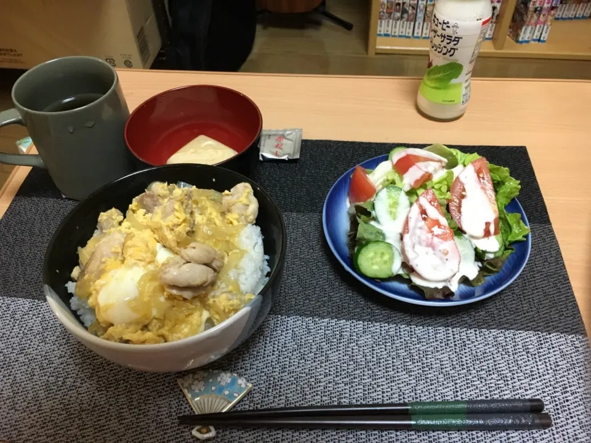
does the camera sit more than 30 in from the red lacquer bowl at (193, 122)
Options: No | Yes
No
What distance is the wooden chopstick at (391, 422) from the camera at?
Options: 15.7 in | 31.4 in
15.7 in
Which one is farther, camera-wise: the blue salad plate at (398, 283) or the spot at pixel (470, 9)?
Options: the blue salad plate at (398, 283) | the spot at pixel (470, 9)
the spot at pixel (470, 9)
What's the distance between the oyakodon rice bowl at (167, 266) and the red lacquer bowl at (193, 122)?
Options: 19.4 in | 9.0 in | 41.9 in | 4.1 in
9.0 in
